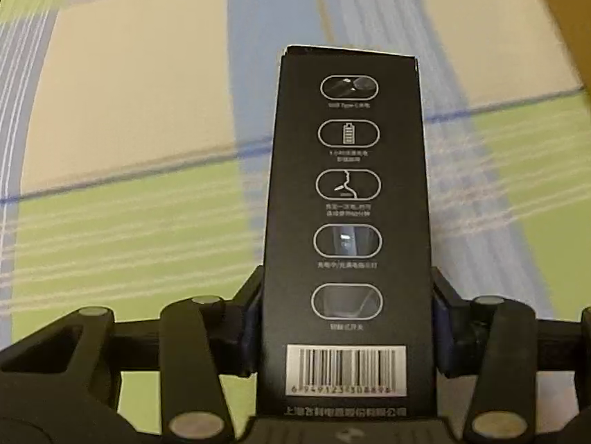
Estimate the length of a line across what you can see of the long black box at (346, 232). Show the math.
Actual span: about 4.1 cm
Edges: (265, 232), (429, 232)
Apparent span = 429 - 265 = 164 px
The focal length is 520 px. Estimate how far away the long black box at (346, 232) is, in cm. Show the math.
Depth = focal length * actual span / apparent span = 520 * 4.1 / 164 = 13.0 cm
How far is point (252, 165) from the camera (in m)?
0.297
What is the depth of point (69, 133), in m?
0.305
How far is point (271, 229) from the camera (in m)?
0.127
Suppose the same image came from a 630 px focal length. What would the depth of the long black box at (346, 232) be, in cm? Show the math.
Depth = focal length * actual span / apparent span = 630 * 4.1 / 164 = 15.8 cm
